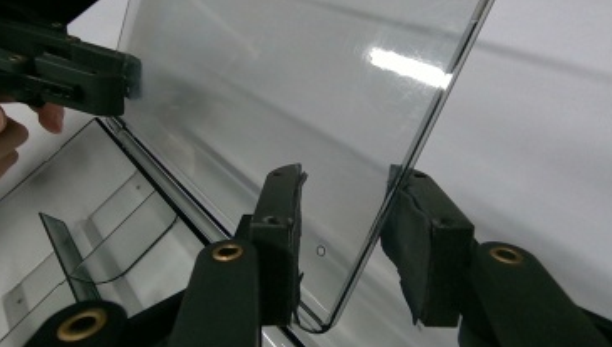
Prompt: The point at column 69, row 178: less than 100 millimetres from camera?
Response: Nope

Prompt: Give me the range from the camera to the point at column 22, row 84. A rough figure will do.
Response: 185 millimetres

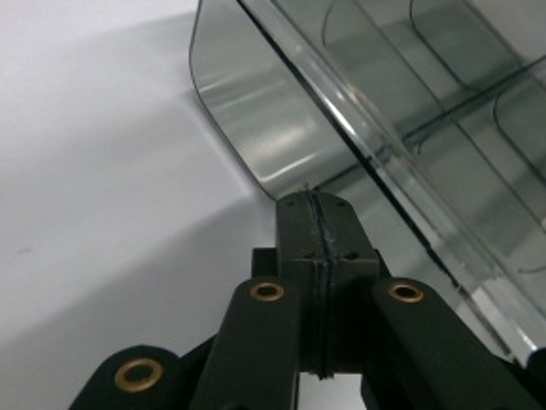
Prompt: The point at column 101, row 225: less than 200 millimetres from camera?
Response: Yep

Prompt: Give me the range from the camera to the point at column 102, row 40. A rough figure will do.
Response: 137 millimetres

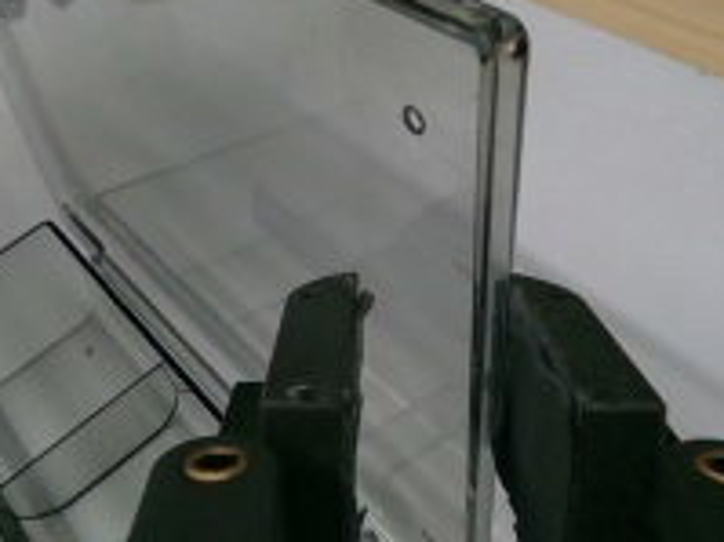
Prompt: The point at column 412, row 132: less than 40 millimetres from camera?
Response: Nope

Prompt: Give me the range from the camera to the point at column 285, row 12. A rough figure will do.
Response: 89 millimetres

